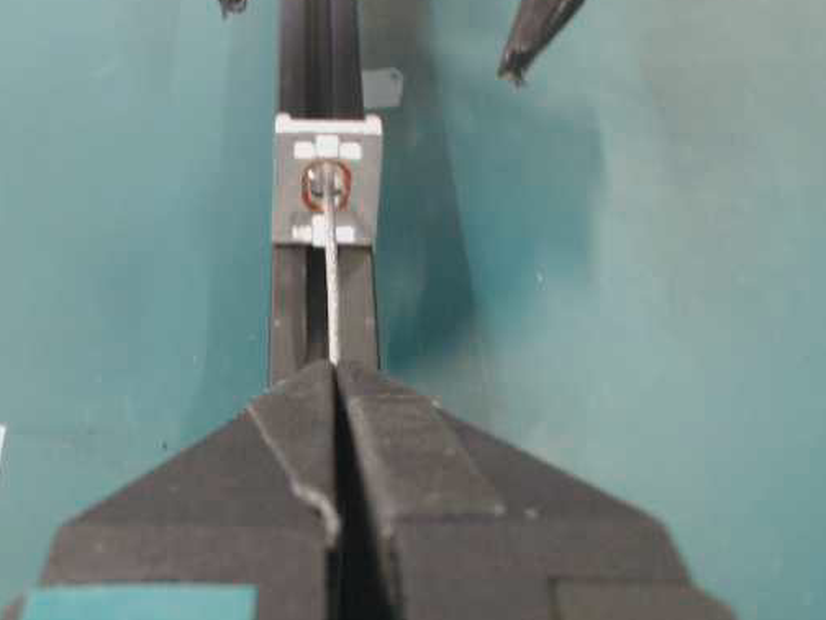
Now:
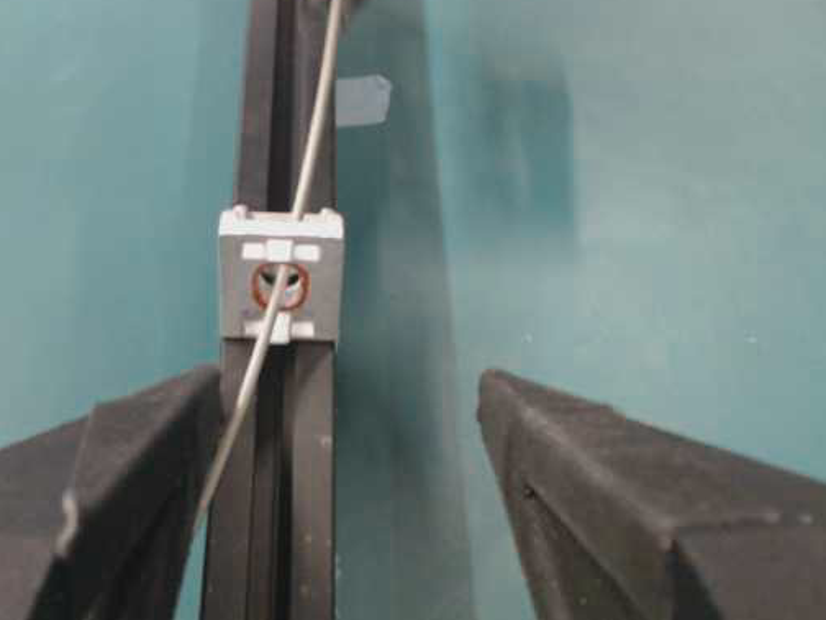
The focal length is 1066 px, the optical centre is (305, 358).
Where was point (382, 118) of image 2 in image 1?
[397, 103]
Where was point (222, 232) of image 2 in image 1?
[278, 130]
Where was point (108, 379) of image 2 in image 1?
[159, 313]
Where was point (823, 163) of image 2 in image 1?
[798, 134]
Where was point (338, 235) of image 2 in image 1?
[378, 131]
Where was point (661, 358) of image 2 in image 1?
[661, 293]
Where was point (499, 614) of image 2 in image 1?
hidden
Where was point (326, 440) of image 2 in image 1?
[370, 321]
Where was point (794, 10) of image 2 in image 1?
[764, 12]
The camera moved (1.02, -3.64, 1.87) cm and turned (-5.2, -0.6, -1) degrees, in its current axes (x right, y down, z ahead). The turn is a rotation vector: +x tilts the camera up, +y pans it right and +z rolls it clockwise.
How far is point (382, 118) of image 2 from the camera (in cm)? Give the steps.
Same point in image 1: (397, 103)
Lens distortion: small
Without the rotation = (397, 103) rotated by (5.2, 0.6, 1) degrees = (416, 0)
Parallax in y = 0 - 118 = -118 px
Pixels from centre = 0 - 358 = -358 px
Depth = (focal length × move down - pixels from centre × move ahead) / parallax = (1066 × (-3.64) - (-358) × 1.87) / (-118) = (-3880.24 - (-669.46)) / (-118) = -3210.78 / (-118) = 27.2 cm
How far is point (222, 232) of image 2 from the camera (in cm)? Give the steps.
Same point in image 1: (278, 130)
Lens distortion: small
Without the rotation = (278, 130) rotated by (5.2, 0.6, 1) degrees = (294, 26)
Parallax in y = 26 - 232 = -206 px
Pixels from centre = 26 - 358 = -332 px
Depth = (focal length × move down - pixels from centre × move ahead) / parallax = (1066 × (-3.64) - (-332) × 1.87) / (-206) = (-3880.24 - (-620.84)) / (-206) = -3259.4 / (-206) = 15.8 cm
